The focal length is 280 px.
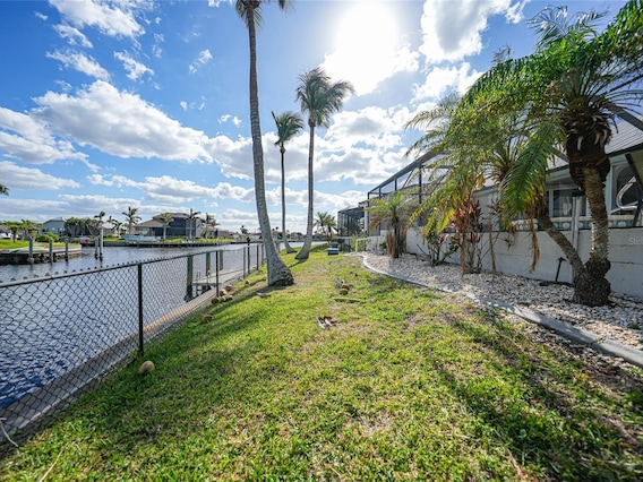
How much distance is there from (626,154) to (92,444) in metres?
9.50

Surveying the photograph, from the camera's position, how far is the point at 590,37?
444 cm

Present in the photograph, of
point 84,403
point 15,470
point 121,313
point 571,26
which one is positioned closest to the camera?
point 15,470

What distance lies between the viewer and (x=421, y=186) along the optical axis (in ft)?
45.5

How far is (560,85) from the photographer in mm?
4328

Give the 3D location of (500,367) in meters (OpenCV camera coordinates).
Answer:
(1.81, 1.29, 2.94)

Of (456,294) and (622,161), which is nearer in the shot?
(456,294)

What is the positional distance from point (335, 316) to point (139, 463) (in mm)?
3347

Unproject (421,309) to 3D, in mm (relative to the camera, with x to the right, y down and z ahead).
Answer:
(1680, 1167, 4843)

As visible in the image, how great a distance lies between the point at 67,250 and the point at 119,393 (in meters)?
26.8

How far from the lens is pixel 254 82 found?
322 inches

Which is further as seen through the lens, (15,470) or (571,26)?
(571,26)

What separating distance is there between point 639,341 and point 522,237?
4619 millimetres

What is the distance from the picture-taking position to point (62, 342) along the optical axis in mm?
4657

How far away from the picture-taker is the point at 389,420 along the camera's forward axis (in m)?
2.24

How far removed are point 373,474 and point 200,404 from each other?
160cm

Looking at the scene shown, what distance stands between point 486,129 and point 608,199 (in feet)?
19.0

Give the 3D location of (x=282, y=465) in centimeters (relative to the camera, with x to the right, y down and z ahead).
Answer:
(-27, 150, 184)

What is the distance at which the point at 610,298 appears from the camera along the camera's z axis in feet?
16.6

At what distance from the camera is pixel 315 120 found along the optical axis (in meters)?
17.4

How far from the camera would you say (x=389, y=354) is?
3320 mm

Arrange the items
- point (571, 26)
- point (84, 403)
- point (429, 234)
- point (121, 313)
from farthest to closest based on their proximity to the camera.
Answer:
point (429, 234) > point (121, 313) > point (571, 26) > point (84, 403)

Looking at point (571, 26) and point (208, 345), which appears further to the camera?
point (571, 26)
